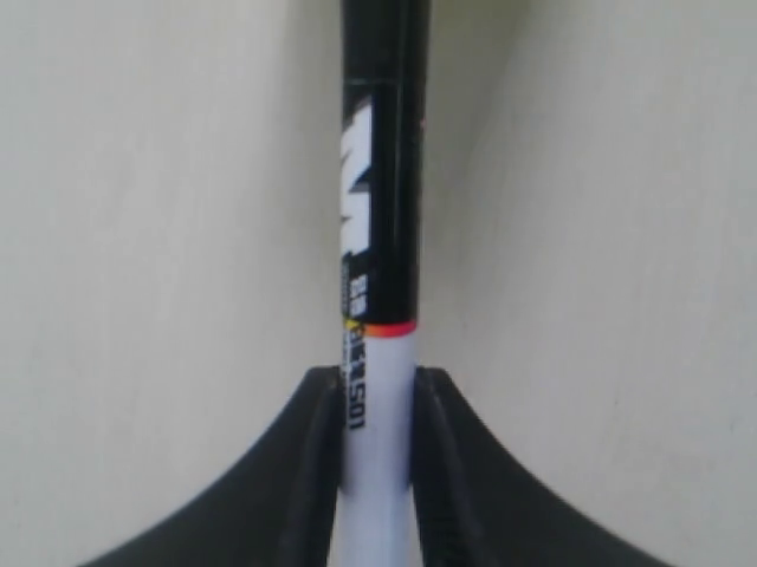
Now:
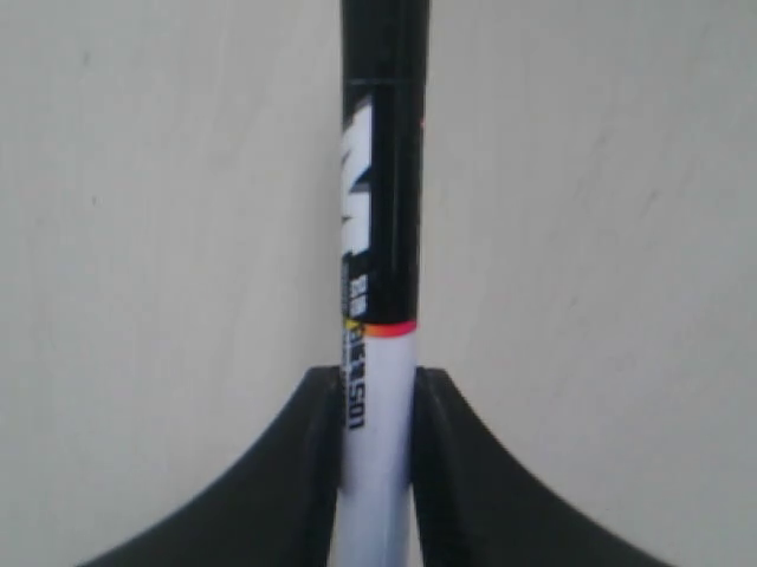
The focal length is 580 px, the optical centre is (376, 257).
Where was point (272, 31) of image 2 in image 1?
[135, 321]
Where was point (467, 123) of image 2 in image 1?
[307, 359]
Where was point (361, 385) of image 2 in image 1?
moved
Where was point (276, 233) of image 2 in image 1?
[174, 488]
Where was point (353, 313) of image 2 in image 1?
moved
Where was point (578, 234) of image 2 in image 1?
hidden
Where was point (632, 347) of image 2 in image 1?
hidden
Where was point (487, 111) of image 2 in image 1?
[319, 347]
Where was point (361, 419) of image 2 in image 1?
moved
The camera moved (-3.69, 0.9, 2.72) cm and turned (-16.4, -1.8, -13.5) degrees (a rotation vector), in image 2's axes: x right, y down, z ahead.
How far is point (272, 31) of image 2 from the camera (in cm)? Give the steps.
Same point in image 1: (135, 321)
Lens distortion: small
With the camera's turn undone = (135, 321) rotated by (16.4, 1.8, 13.5) degrees = (162, 98)
Disparity in x = 162 - 272 = -110 px
Pixels from centre = 162 - 376 = -214 px
Depth = (focal length * move right - pixels from centre * move ahead) / disparity = (580 * (-3.69) - (-214) * 2.72) / (-110) = (-2140.2 - (-582.08)) / (-110) = -1558.12 / (-110) = 14.2 cm
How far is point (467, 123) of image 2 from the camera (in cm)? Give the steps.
Same point in image 1: (307, 359)
Lens distortion: small
With the camera's turn undone = (307, 359) rotated by (16.4, 1.8, 13.5) degrees = (323, 176)
Disparity in x = 323 - 467 = -144 px
Pixels from centre = 323 - 376 = -53 px
Depth = (focal length * move right - pixels from centre * move ahead) / disparity = (580 * (-3.69) - (-53) * 2.72) / (-144) = (-2140.2 - (-144.16)) / (-144) = -1996.04 / (-144) = 13.9 cm
